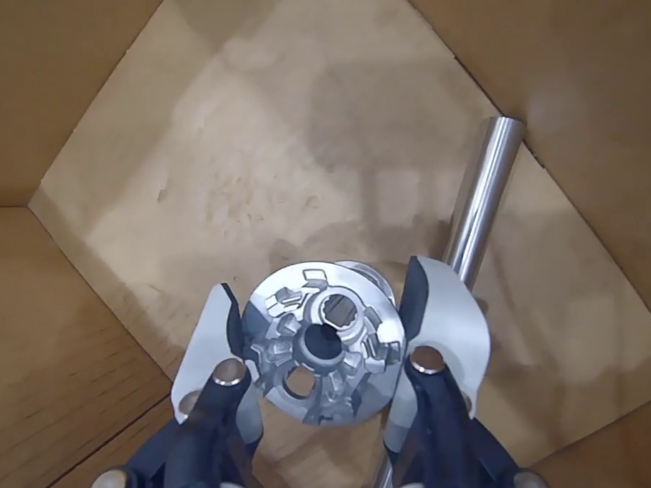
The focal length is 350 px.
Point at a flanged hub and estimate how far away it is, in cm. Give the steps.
Location: (325, 347)
Edges: (316, 262), (334, 424)
Size in pixels = √((334 - 316)² + (424 - 262)²) = 163 px
Physical size ≈ 5.1 cm
Distance from the camera = focal length · physical size / size in pixels = 350 · 5.1 / 163 = 11.0 cm
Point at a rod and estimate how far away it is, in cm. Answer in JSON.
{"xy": [486, 193], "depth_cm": 13.5}
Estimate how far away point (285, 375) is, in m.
0.111
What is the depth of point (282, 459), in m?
0.199
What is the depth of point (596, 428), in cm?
15.4
